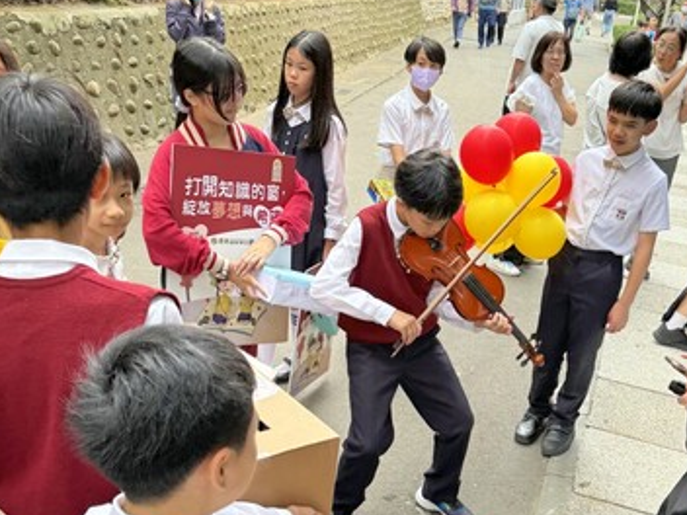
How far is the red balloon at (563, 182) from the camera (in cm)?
342.6
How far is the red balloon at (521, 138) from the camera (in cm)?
346.3
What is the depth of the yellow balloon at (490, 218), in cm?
316.6
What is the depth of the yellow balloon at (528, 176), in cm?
319.4
